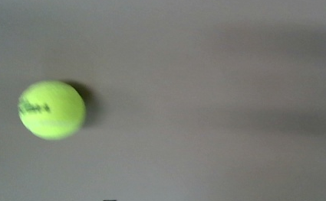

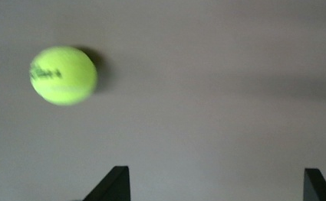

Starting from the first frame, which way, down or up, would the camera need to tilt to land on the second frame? down
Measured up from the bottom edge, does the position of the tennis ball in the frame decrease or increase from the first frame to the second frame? increase
